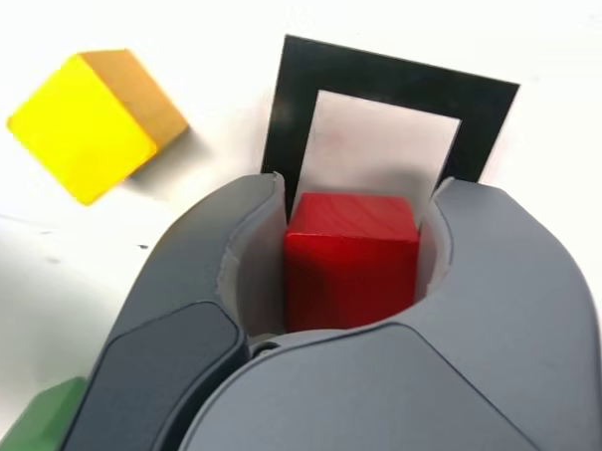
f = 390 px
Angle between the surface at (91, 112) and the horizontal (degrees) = 1
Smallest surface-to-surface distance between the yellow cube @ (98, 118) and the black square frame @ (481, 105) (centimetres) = 3
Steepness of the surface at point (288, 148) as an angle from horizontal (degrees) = 0
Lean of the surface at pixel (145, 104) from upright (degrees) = 0
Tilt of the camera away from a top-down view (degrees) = 27
